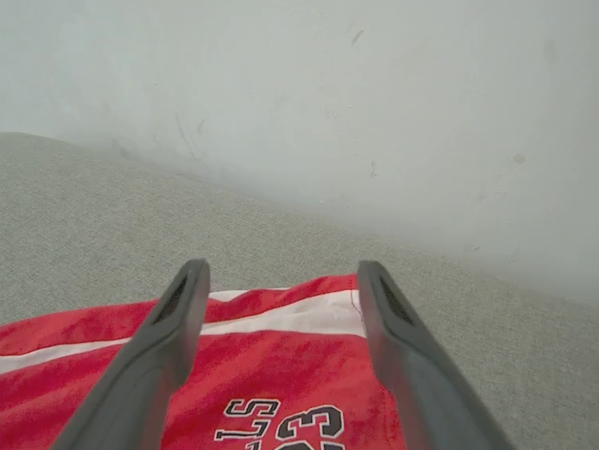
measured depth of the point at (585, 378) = 233 millimeters
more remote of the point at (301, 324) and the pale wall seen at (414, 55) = the pale wall seen at (414, 55)
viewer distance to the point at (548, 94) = 299 millimeters
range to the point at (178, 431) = 196 millimeters
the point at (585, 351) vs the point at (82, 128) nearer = the point at (585, 351)
